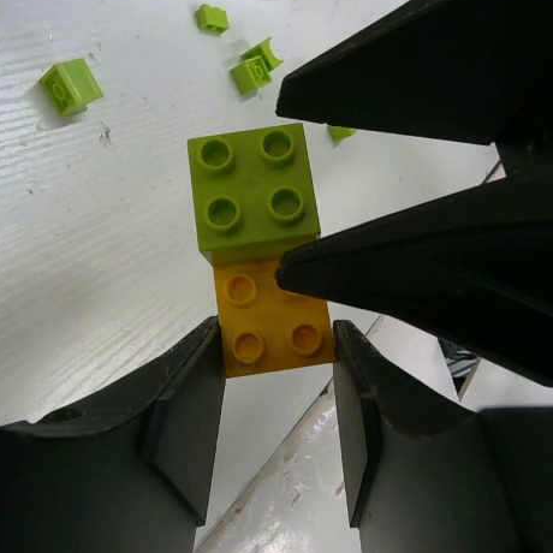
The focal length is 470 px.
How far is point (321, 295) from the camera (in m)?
0.12
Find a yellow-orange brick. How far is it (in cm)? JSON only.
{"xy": [274, 329], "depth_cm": 13.2}
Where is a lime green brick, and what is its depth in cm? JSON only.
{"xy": [250, 174], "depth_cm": 12.2}
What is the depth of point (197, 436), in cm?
10.0
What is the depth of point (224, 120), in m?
0.26
